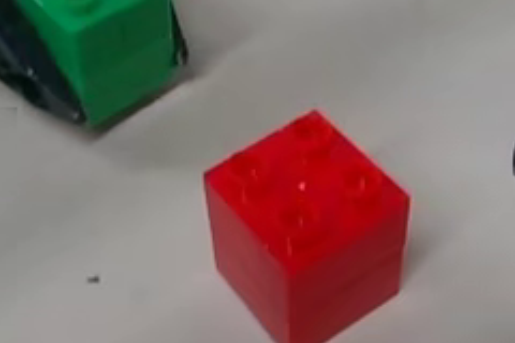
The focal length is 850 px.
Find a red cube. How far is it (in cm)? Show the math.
Location: (310, 217)
Edge pixels: (254, 143), (365, 311)
Size in the image = √((365 − 254)² + (311 − 143)²) = 201 px
Physical size ≈ 4.2 cm
Distance from the camera = focal length × physical size ÷ size in the image = 850 × 4.2 ÷ 201 = 17.8 cm
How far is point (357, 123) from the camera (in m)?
0.219
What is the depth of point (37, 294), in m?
0.199
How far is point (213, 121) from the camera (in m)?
0.228
